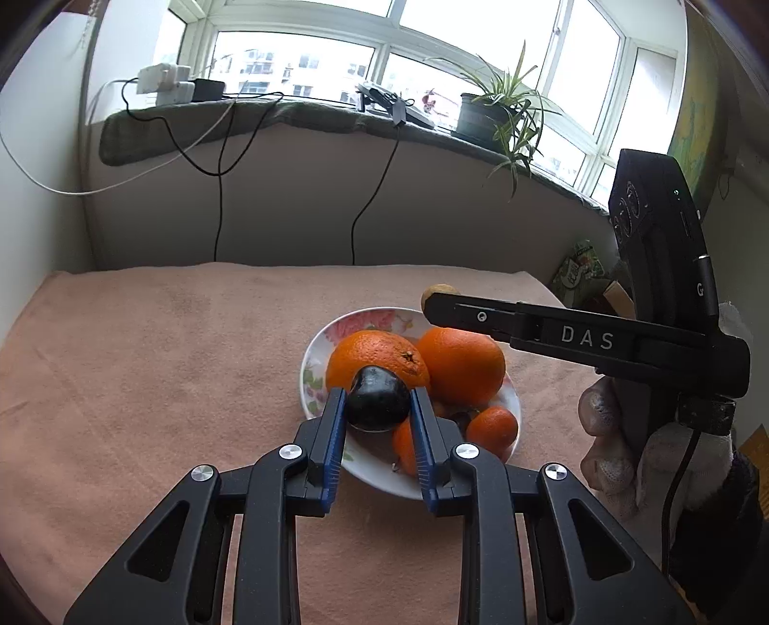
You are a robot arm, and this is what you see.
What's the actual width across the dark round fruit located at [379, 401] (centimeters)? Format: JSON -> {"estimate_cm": 2.6}
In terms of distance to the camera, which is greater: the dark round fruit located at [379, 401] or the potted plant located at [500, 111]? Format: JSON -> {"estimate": "potted plant"}
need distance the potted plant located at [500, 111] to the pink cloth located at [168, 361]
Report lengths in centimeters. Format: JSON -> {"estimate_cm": 62.7}
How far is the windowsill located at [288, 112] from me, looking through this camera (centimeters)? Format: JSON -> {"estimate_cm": 33.2}
